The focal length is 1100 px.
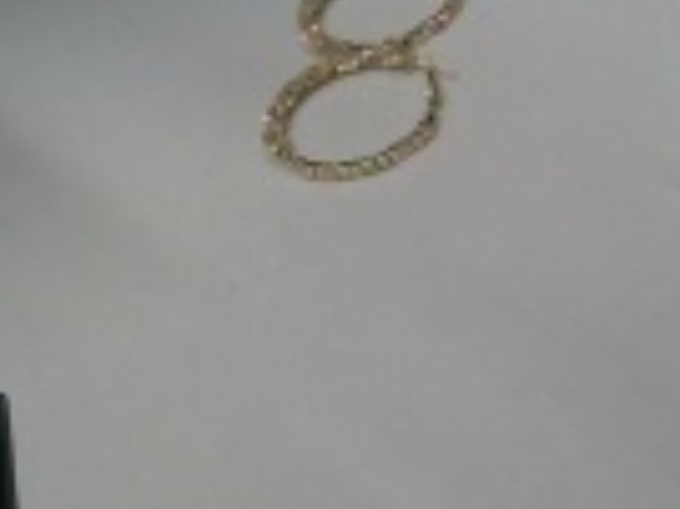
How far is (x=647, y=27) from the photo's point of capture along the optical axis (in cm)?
25.2

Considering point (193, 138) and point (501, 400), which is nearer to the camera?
point (501, 400)

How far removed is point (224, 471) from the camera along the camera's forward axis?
20.0 cm

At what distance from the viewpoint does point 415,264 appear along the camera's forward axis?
222mm

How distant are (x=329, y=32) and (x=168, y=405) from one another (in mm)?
118

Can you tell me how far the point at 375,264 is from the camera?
0.739 ft

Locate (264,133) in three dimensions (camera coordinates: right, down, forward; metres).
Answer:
(-0.017, -0.028, 0.266)

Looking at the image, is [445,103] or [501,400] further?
[445,103]

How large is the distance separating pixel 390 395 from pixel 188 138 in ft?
0.339

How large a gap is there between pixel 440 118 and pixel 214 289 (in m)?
0.065

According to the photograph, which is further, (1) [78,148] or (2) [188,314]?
(1) [78,148]

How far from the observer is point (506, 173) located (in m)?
0.232

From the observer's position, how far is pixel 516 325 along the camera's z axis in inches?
7.97

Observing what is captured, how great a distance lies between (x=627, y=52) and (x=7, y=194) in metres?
0.155

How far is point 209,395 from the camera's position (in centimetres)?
21.4

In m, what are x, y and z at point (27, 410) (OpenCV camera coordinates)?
(-0.063, 0.032, 0.227)

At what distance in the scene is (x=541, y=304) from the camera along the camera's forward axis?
0.204 metres

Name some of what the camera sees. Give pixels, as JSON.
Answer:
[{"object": "hoop earrings", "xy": [360, 62]}]
